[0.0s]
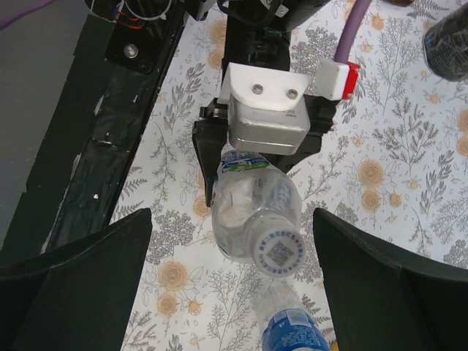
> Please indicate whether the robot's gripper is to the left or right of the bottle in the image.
Left.
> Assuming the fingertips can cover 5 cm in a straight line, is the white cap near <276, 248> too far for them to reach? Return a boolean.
False
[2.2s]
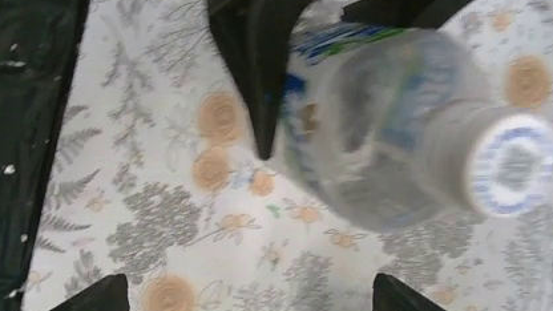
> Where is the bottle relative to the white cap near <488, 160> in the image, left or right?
Left.
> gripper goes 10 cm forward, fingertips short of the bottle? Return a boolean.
False
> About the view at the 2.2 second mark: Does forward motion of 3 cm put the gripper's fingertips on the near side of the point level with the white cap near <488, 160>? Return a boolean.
False
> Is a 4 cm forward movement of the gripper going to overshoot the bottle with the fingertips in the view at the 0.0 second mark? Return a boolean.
True
